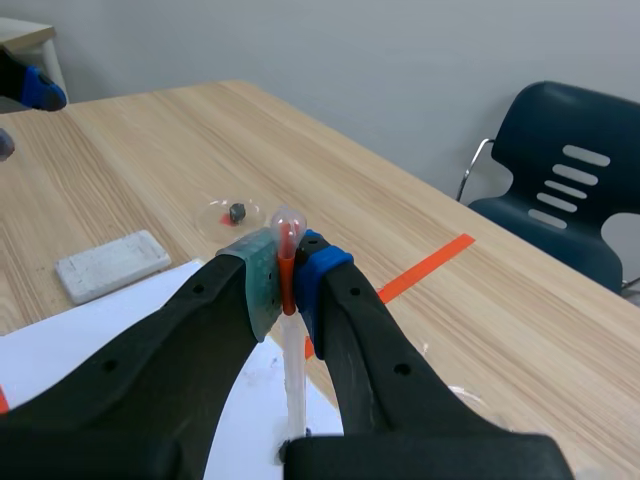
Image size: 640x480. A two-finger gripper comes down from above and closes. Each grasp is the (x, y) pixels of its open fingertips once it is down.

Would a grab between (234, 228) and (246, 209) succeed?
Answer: Yes

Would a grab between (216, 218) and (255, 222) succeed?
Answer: Yes

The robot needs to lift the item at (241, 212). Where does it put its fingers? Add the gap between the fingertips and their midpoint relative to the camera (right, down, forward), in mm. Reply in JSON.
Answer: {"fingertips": [[221, 218], [252, 218]], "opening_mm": 40, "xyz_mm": [-117, -26, 517]}

